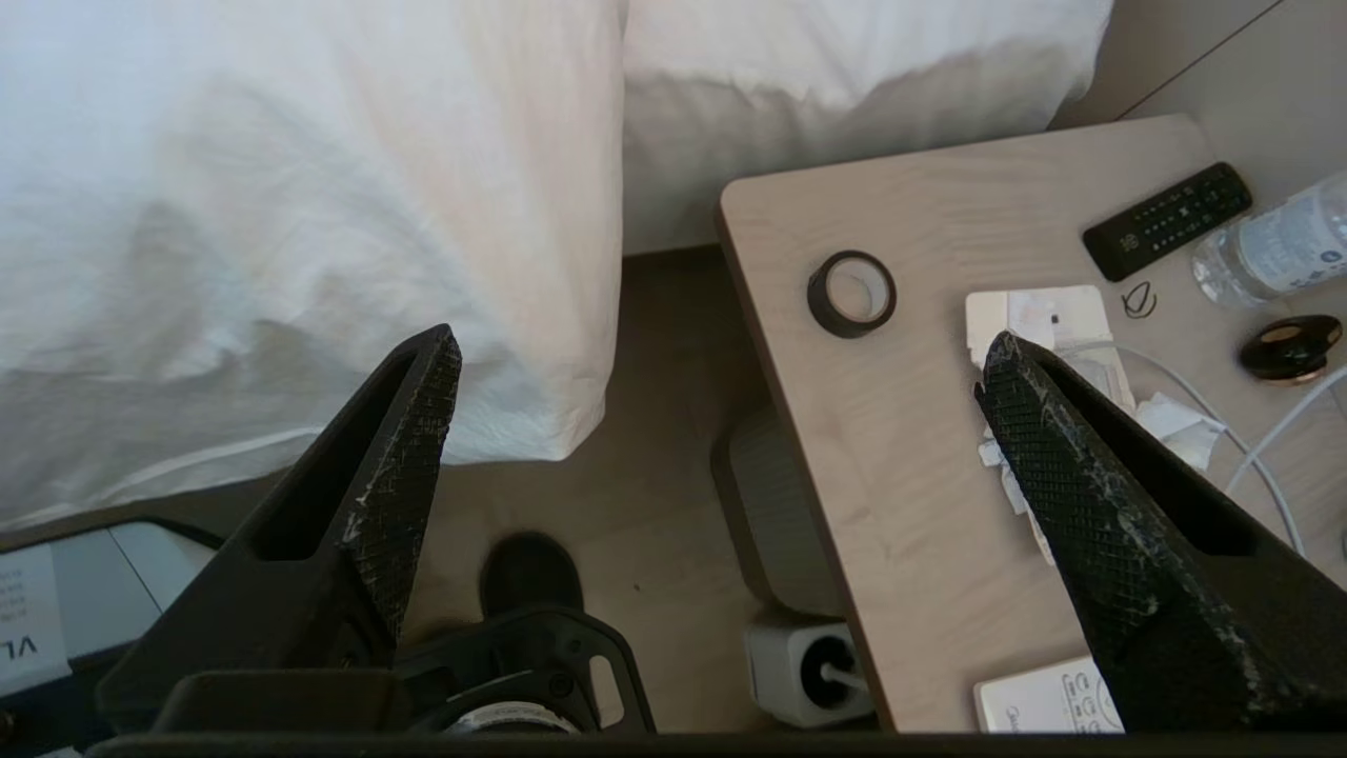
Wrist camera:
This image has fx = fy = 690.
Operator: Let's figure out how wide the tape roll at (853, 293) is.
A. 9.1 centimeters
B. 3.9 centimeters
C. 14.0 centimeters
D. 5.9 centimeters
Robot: D
